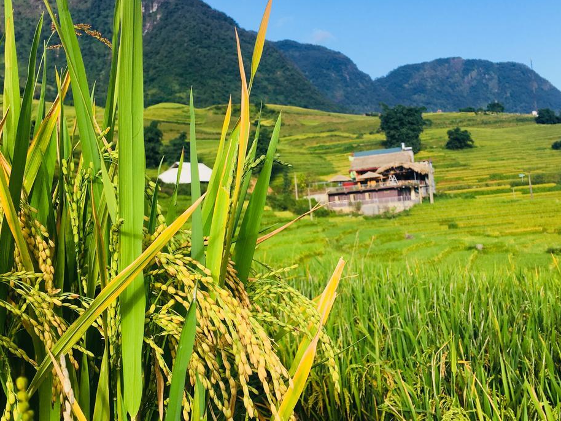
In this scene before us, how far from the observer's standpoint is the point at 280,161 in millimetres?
794

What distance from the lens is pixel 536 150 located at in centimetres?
3467

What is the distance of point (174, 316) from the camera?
1.86 ft

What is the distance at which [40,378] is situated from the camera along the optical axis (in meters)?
0.52

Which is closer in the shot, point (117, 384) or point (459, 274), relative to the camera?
point (117, 384)

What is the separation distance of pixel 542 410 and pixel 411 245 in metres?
17.4

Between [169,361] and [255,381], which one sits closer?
[169,361]

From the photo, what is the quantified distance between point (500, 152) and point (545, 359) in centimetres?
3743

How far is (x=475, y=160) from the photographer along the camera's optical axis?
3425 cm

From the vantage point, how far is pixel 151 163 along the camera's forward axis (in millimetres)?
30020

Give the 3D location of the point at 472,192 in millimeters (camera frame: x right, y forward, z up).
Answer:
(12282, 29751, 1152)

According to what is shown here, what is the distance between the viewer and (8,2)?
75 centimetres

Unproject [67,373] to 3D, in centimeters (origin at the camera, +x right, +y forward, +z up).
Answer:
(-26, 56, -20)

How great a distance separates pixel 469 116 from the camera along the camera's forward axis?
43.4 meters

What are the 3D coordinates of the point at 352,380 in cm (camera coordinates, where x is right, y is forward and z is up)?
(25, 159, -58)

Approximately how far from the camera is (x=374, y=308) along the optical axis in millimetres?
2280

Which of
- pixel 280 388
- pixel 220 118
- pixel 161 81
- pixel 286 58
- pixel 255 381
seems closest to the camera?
pixel 280 388

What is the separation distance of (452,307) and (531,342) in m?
0.70

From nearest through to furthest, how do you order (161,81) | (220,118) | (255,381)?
(255,381) < (220,118) < (161,81)

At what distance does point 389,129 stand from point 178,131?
52.0 ft

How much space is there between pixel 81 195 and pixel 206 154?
1185 inches

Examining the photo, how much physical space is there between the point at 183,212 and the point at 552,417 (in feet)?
3.83

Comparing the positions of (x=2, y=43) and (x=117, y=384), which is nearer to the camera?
(x=117, y=384)
